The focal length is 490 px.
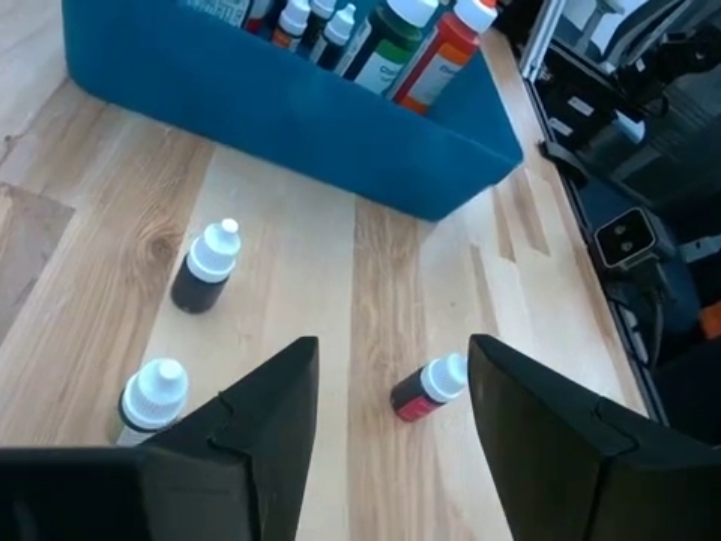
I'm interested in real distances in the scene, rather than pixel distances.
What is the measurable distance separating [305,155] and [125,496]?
0.258 metres

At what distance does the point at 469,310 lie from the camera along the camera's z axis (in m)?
0.303

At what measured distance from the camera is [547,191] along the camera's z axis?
47.0 cm

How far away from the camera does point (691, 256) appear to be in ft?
5.058

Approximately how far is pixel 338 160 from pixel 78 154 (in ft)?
0.433

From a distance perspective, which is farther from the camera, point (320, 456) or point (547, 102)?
point (547, 102)

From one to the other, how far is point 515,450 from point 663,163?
1.932 meters

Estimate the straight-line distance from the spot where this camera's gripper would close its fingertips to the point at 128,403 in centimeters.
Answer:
8.7

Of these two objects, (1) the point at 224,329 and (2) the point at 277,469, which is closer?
(2) the point at 277,469

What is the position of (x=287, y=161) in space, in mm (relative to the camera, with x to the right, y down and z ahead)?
(-42, -63, 283)

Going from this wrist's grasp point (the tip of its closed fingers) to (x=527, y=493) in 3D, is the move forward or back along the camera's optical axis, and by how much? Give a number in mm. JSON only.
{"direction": "back", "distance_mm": 32}

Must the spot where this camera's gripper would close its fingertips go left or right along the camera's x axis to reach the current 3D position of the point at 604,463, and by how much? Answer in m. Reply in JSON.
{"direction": "right", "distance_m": 0.020}

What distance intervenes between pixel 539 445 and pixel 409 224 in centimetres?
25.4

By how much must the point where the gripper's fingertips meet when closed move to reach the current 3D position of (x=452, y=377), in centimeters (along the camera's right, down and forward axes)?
(3.0, 2.5, 9.6)

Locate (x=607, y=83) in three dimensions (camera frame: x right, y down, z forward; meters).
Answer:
(0.399, -0.302, 0.789)

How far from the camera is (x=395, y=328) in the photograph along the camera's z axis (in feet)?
0.858

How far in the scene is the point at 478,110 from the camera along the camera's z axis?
343 millimetres

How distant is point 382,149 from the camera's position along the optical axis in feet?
0.899

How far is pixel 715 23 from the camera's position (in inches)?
27.81

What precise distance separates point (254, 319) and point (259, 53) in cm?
12.2

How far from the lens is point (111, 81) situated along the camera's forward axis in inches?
9.34

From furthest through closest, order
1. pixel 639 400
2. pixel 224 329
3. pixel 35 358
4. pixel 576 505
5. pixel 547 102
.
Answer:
pixel 547 102 > pixel 639 400 > pixel 224 329 > pixel 35 358 > pixel 576 505

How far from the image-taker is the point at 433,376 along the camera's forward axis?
0.210m

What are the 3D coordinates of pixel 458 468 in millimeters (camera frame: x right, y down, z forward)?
(47, 94, 230)

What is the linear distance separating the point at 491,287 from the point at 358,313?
0.119 meters

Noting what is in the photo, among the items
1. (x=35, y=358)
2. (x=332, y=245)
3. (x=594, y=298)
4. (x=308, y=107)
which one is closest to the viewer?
(x=35, y=358)

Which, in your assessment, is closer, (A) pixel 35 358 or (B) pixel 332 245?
(A) pixel 35 358
